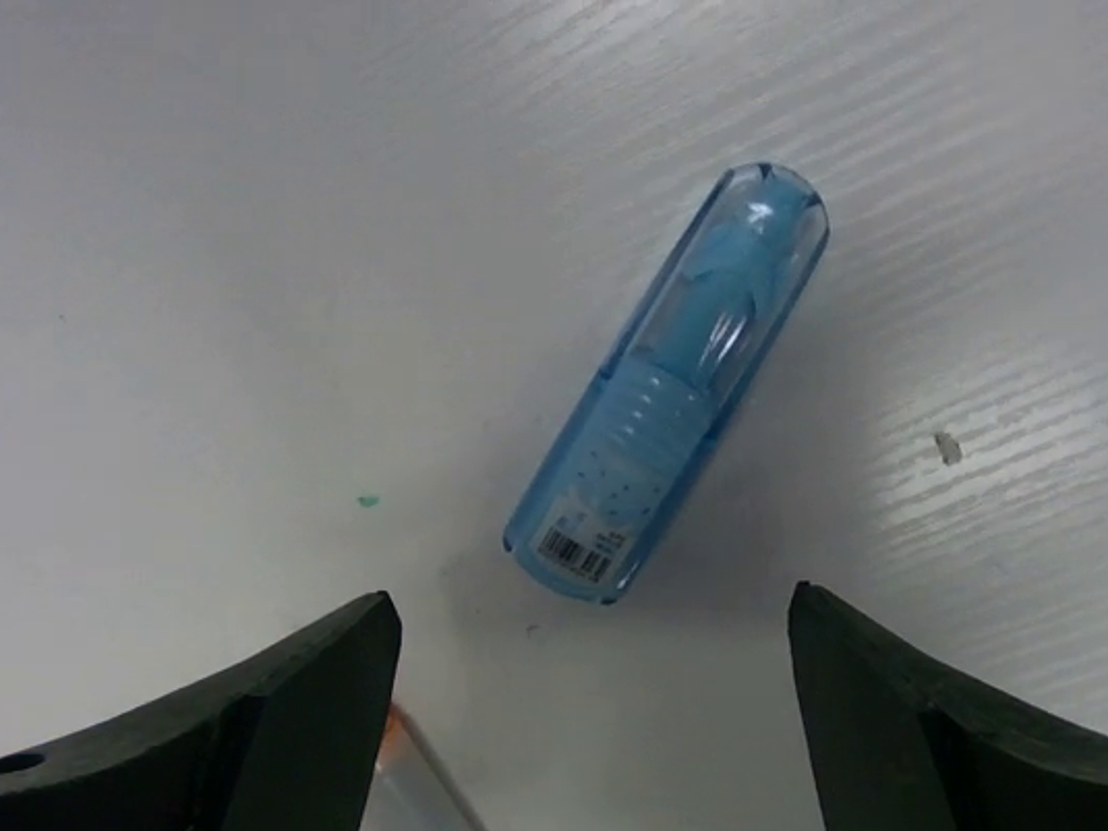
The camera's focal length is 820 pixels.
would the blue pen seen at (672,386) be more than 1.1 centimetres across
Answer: yes
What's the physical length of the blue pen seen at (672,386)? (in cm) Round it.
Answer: 9 centimetres
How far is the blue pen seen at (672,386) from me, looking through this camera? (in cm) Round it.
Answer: 14 centimetres
